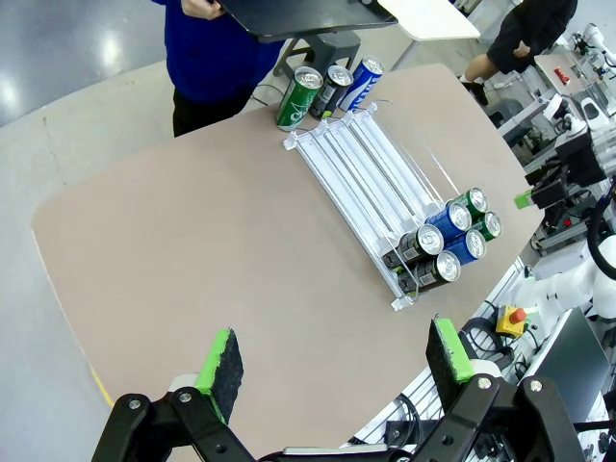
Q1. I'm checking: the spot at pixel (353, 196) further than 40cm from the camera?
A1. yes

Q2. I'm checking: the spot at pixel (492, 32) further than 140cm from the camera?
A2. yes

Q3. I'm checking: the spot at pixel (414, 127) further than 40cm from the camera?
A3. yes

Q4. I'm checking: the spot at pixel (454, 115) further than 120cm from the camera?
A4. no

